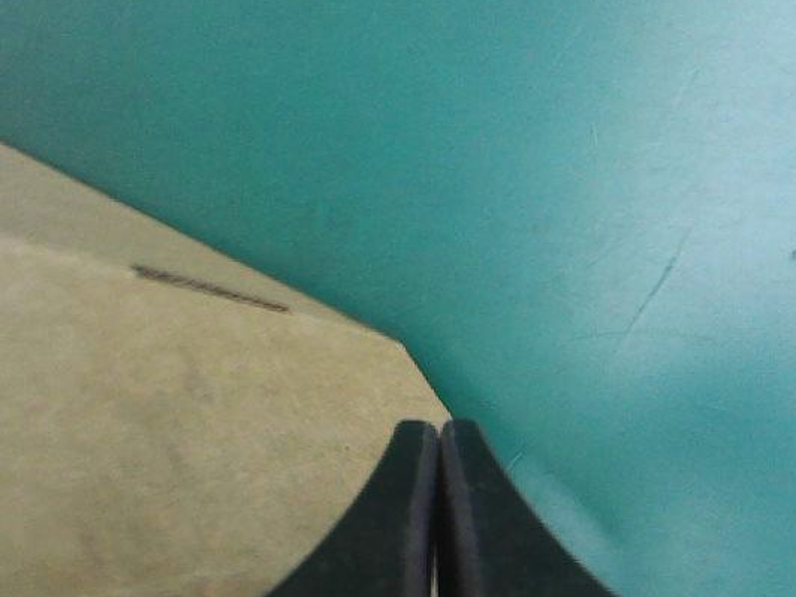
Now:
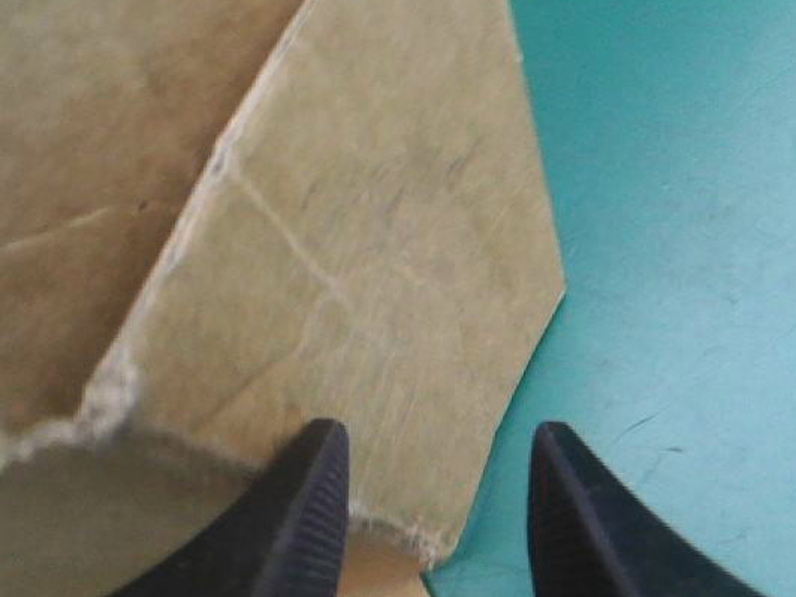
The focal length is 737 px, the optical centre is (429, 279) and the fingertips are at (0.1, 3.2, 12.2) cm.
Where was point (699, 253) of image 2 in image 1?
[532, 271]
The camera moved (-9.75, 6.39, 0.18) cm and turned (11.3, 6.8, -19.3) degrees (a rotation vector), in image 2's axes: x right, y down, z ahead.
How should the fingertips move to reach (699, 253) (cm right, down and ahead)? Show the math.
In image 1: (532, 271)
Lens distortion: small
Without the rotation = (532, 271) rotated by (-11.3, -6.8, 19.3) degrees = (419, 435)
Parallax in x = 419 − 699 = -280 px
Pixels from centre = 419 − 429 = -10 px
Depth = (focal length × move right − pixels from centre × move ahead) / parallax = (737 × (-9.75) − (-10) × 0.18) / (-280) = (-7185.75 − (-1.8)) / (-280) = -7183.95 / (-280) = 25.7 cm
Right of the camera = (x − centre x) × depth / focal length = (699 − 429) × 25.7 / 737 = 9.4 cm
Down from the camera = (y − centre y) × depth / focal length = (253 − 279) × 25.7 / 737 = -0.9 cm
Offset = (right, down, depth) − fingertips = (9.4, -0.9, 25.7) − (0.1, 3.2, 12.2) = (9.3, -4.1, 13.5) cm
Would closing now pinch that exact spot? no
